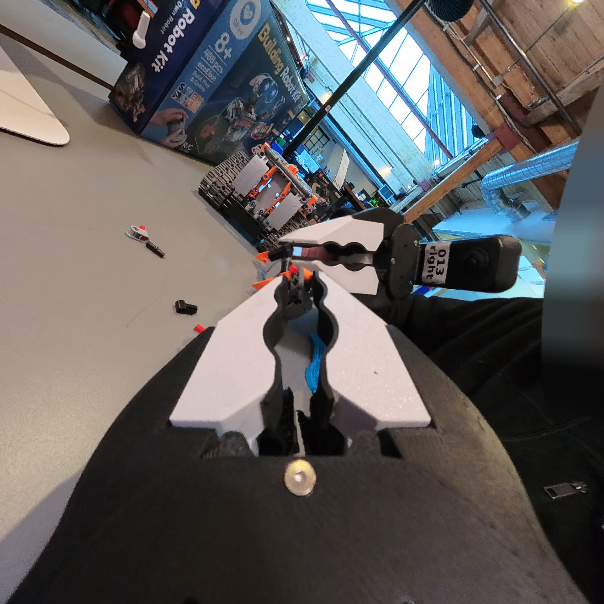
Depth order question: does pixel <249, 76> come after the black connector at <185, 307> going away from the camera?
Yes.
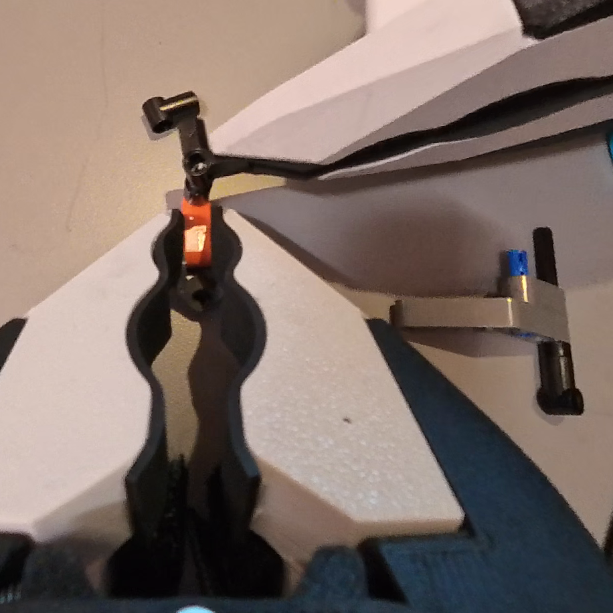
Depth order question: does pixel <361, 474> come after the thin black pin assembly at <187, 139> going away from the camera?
No.
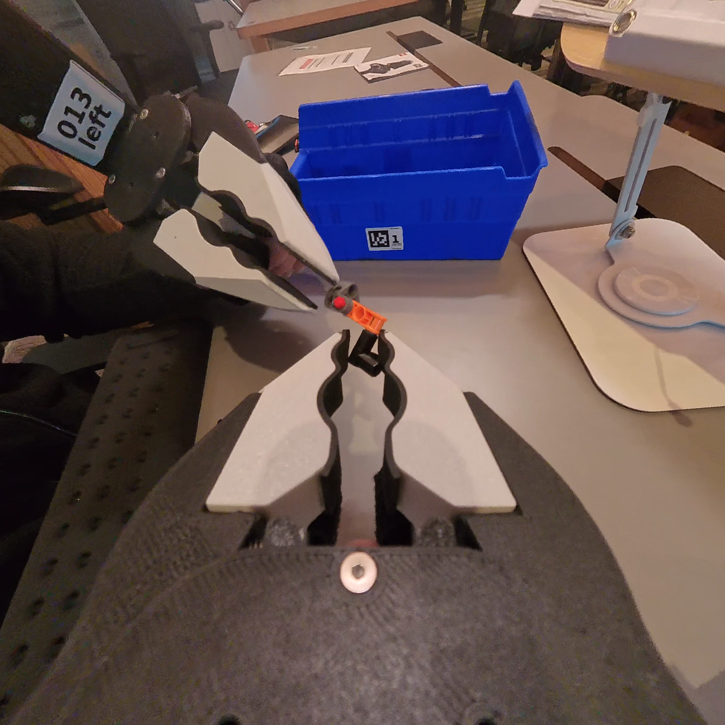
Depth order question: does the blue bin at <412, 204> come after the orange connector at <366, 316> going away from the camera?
Yes.
